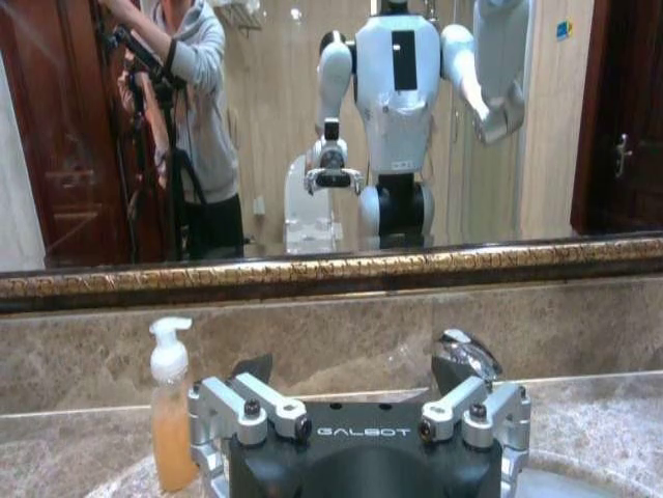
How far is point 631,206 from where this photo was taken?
120.2 centimetres

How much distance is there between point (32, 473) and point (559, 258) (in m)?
0.68

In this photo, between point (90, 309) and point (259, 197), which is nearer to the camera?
point (90, 309)

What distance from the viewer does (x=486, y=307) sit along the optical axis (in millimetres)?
462

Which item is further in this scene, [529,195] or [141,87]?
[529,195]

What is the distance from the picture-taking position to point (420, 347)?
0.47 metres

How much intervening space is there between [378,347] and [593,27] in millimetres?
1495

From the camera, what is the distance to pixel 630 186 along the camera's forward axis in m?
1.21

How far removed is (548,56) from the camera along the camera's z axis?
1560mm

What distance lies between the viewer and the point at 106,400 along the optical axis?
1.568ft

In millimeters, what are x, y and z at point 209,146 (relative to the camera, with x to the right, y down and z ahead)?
(-493, -317, 1340)

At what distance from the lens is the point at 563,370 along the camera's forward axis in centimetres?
48.4

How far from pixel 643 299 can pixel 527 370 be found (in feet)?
0.55

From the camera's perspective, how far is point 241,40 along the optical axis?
2.32m

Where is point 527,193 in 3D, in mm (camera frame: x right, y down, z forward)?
(985, -231, 1726)

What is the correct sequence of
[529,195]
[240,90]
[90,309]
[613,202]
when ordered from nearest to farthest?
1. [90,309]
2. [613,202]
3. [529,195]
4. [240,90]

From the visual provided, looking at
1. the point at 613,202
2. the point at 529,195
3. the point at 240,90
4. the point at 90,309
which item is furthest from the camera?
the point at 240,90

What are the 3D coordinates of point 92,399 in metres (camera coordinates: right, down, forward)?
(-0.340, 0.154, 0.477)

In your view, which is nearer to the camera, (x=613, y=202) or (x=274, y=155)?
(x=613, y=202)

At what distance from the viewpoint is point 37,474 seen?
0.40 meters

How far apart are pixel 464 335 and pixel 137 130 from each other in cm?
137.2

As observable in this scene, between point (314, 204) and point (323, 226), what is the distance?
0.414ft

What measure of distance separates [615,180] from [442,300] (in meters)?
1.23
